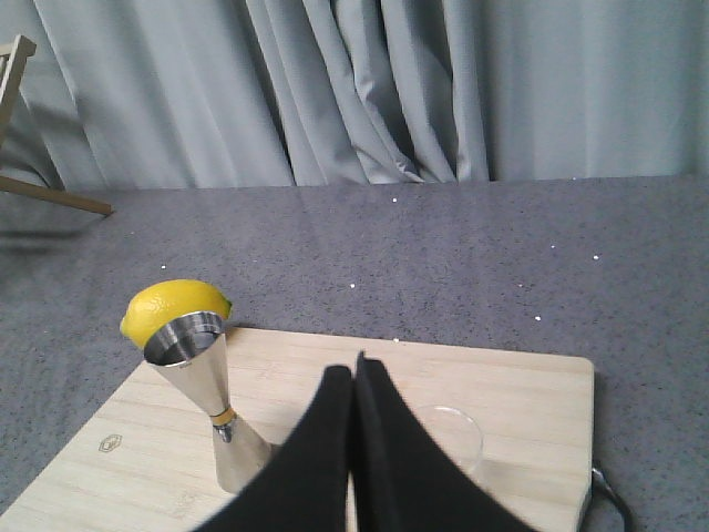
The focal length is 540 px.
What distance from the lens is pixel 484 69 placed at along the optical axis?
2.059 feet

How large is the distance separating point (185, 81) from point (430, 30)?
0.37 meters

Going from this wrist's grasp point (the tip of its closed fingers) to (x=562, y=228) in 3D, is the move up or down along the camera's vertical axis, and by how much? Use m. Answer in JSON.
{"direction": "up", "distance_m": 0.058}

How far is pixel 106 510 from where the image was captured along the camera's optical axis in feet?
1.19

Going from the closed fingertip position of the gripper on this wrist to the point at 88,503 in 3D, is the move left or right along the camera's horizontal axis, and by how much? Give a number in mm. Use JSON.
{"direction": "left", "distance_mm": 184}

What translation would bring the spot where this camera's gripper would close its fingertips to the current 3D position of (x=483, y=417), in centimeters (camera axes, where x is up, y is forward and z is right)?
(-7.6, 24.2, 8.2)

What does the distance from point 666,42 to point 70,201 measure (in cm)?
78.2

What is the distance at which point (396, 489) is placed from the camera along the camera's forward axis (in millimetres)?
69

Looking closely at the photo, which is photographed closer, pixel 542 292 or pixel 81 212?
pixel 542 292

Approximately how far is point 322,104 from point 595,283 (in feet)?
1.34

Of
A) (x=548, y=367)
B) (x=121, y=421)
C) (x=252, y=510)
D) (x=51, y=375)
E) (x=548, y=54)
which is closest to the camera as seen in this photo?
(x=252, y=510)

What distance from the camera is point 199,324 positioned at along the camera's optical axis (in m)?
0.32

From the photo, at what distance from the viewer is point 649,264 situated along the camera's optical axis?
1.589ft

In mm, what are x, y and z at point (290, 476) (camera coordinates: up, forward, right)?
(-30, 73, -9)

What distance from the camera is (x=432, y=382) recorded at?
394 mm

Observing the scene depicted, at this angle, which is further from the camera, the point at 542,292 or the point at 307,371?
the point at 542,292

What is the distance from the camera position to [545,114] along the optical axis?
2.089 feet

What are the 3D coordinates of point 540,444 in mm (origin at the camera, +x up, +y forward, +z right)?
(-116, 333, 111)

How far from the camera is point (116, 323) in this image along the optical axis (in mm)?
595

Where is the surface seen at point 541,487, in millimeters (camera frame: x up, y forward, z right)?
(-132, 311, 104)

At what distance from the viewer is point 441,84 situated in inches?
25.41

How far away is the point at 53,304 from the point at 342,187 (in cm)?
39.3

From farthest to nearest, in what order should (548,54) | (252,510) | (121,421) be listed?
(548,54) > (121,421) > (252,510)

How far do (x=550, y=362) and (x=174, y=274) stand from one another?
1.491 feet

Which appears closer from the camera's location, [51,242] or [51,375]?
[51,375]

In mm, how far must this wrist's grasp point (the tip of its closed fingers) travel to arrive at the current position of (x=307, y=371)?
326

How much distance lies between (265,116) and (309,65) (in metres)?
0.12
